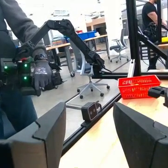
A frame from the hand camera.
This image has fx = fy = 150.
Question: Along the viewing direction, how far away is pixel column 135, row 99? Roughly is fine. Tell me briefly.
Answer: Pixel column 135, row 99 sits 58 centimetres from the camera.

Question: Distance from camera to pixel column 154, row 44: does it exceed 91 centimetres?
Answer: No

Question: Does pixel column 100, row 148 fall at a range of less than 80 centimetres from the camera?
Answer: Yes

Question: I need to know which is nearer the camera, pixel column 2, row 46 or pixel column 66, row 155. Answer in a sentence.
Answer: The nearer to the camera, of pixel column 2, row 46 and pixel column 66, row 155, is pixel column 66, row 155.

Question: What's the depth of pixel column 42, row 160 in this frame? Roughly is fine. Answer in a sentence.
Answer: Along the camera's viewing axis, pixel column 42, row 160 is 6 centimetres out.

